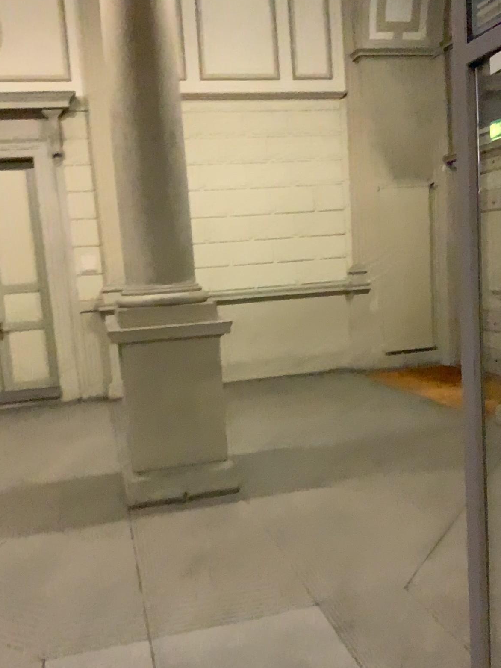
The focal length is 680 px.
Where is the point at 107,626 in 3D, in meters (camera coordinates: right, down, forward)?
(-0.71, 1.45, 3.34)

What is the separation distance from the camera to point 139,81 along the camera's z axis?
4964 millimetres

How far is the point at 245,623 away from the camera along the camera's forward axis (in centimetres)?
327

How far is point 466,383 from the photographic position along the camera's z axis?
2.18m

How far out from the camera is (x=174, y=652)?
10.1 feet

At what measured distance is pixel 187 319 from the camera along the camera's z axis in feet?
16.4

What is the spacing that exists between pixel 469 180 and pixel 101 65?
365cm

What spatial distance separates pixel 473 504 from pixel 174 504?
3.04 metres

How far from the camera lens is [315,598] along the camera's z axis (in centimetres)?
346

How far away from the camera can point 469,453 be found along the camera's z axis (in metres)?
2.23

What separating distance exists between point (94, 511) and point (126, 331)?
1.32 m

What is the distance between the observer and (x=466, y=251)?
85.5 inches

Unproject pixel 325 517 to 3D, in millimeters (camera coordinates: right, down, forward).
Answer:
(497, 1223, 4499)

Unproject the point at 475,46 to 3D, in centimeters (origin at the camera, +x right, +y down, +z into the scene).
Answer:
(67, -86, 205)

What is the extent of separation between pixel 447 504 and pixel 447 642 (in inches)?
65.5

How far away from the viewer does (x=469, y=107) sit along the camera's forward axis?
7.08 feet
